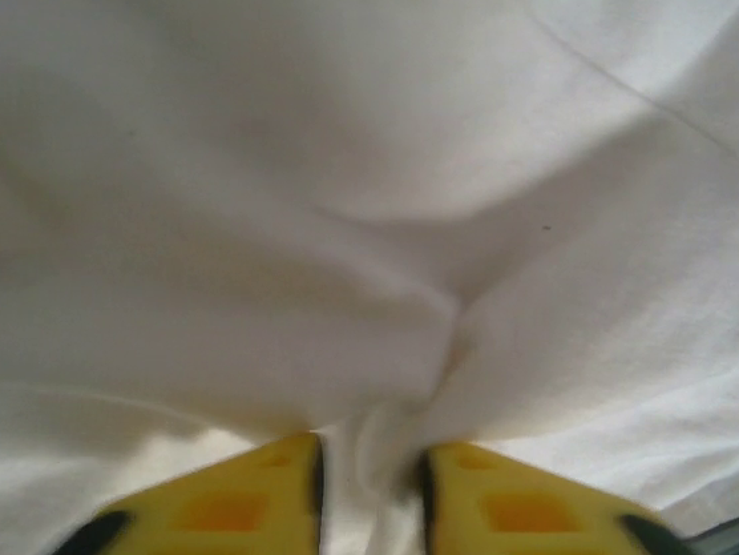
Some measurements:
Depth-wise, of the cream t-shirt located at (379, 212) and point (301, 8), the nearer is point (301, 8).
Point (39, 501) lies at roughly 10.2 centimetres from the camera.
The z-distance from the camera to point (622, 222) is 12.3 centimetres.
The distance between the lens and point (683, 437) is 19.5 centimetres.
The Euclidean distance from the cream t-shirt located at (379, 212) to point (39, 501) measures 8.7 centimetres.
The range from the camera to point (152, 290) is 8.8 centimetres.
The distance from the camera to point (47, 252) is 7.8 centimetres.
Along the camera's viewing axis, point (57, 11) is 6.3 centimetres out.
